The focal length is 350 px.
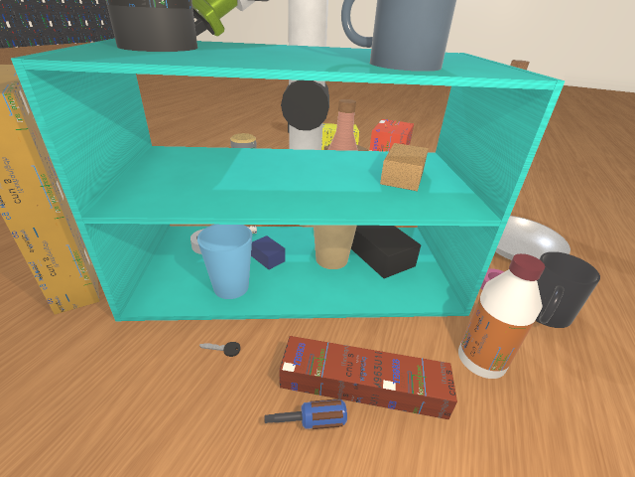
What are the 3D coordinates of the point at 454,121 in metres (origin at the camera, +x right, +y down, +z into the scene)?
(0.214, -0.181, 0.539)

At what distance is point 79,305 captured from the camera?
1.598 ft

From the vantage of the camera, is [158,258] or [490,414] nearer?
[490,414]

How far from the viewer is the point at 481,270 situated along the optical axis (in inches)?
18.19

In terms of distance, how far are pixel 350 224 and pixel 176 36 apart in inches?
11.12

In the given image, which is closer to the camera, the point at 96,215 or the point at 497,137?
the point at 96,215

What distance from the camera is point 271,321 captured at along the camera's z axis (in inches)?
19.06

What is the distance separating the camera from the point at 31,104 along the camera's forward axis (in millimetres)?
315

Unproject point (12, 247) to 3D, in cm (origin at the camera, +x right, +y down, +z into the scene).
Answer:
(-52.4, 1.6, 59.5)

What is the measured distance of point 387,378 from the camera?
14.85 inches

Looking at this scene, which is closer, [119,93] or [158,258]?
[119,93]

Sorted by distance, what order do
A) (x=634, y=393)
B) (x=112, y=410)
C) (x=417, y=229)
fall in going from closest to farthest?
1. (x=112, y=410)
2. (x=634, y=393)
3. (x=417, y=229)

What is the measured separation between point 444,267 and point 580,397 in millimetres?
237

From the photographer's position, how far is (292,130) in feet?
2.570

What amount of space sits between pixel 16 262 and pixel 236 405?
463 mm

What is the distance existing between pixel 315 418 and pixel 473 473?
16.1 cm

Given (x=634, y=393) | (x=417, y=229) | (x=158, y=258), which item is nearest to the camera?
(x=634, y=393)

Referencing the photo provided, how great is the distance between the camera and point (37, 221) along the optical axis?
0.408 m

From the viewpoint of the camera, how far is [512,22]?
2278 millimetres

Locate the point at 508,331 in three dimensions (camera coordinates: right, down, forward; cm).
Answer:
(20.9, 10.1, 37.9)

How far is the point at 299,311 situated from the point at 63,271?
314mm

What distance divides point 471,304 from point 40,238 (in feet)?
1.870

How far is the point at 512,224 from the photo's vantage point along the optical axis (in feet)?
2.302
